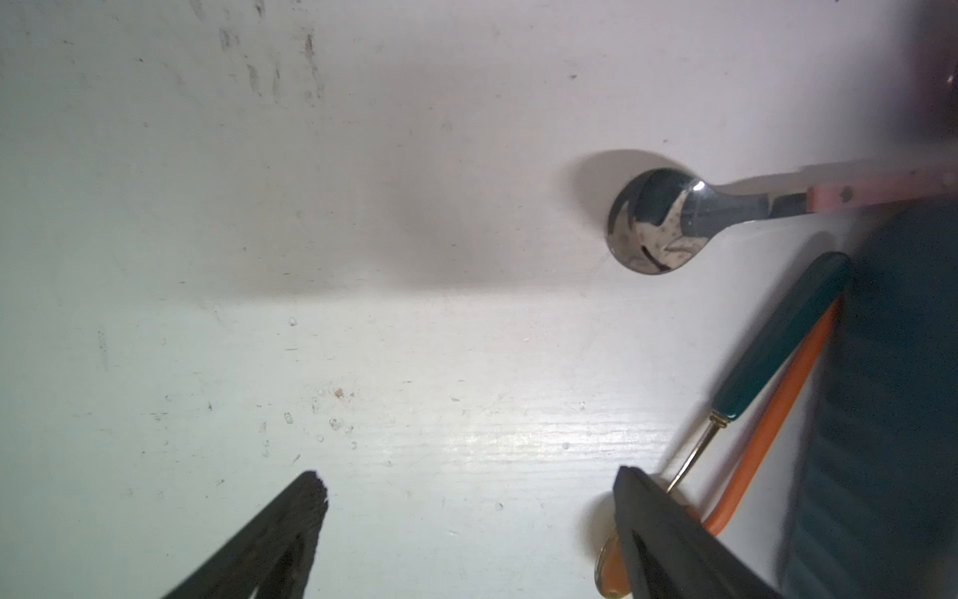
Someone sharing the camera's viewpoint is told to glance toward the green-handled spoon at <777, 337>. With 12 o'clock straight ahead, should they glance nearer 9 o'clock or 3 o'clock?
3 o'clock
Hit the pink-handled spoon at <656, 220> sideways toward the nearest side edge of the frame. Which way is that, left or right?
right
